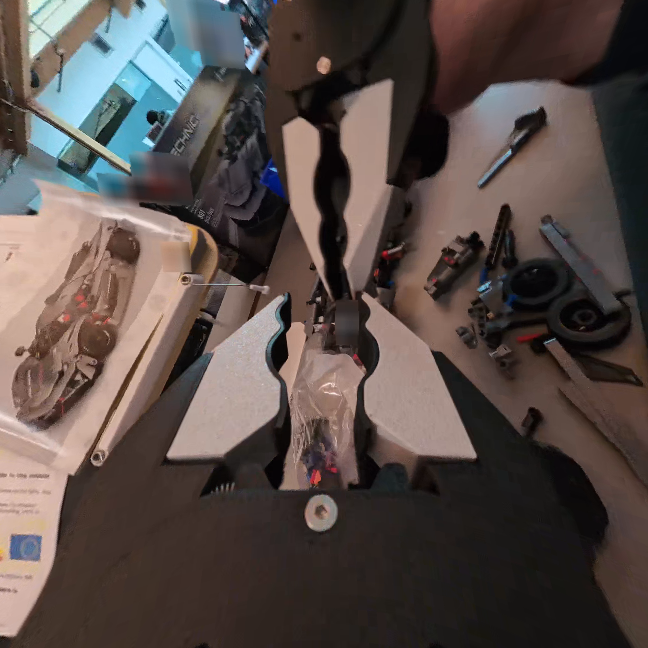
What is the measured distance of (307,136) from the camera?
0.467 ft

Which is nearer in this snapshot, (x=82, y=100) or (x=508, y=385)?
(x=508, y=385)

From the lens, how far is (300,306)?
443 mm

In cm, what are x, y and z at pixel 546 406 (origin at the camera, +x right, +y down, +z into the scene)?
(15.9, 5.9, 19.4)

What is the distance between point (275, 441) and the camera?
71 mm

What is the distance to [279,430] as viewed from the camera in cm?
7.1

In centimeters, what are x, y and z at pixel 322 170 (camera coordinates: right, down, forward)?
(-0.1, -8.3, 14.7)

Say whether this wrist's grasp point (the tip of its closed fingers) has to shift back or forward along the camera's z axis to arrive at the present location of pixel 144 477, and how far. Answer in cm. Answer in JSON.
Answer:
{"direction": "back", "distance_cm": 9.3}

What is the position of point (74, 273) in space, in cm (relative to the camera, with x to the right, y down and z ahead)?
(-27.8, -5.6, 30.3)

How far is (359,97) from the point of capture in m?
0.12

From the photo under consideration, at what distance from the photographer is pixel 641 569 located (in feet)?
0.47

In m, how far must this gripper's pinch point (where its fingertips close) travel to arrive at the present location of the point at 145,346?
0.23

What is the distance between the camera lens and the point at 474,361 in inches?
9.37

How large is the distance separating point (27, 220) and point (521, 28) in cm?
50.7

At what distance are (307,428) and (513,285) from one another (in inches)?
10.29

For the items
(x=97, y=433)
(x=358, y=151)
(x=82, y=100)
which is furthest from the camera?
(x=82, y=100)

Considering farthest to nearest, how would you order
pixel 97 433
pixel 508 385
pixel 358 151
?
pixel 97 433 > pixel 508 385 > pixel 358 151

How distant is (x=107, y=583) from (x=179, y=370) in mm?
1409

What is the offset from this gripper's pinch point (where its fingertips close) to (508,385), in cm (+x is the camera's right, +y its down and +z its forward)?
(14.5, 6.4, 6.3)

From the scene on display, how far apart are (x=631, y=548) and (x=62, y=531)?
434mm

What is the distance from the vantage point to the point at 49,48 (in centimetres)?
449.6

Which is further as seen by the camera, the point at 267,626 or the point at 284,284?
the point at 284,284

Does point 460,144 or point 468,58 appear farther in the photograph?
point 460,144

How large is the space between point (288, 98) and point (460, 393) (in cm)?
16.6

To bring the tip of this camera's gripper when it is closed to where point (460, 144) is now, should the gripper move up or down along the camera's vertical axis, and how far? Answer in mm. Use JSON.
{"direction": "up", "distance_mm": 217}

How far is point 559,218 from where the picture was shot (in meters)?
0.24

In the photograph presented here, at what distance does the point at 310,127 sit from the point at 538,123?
0.29 meters
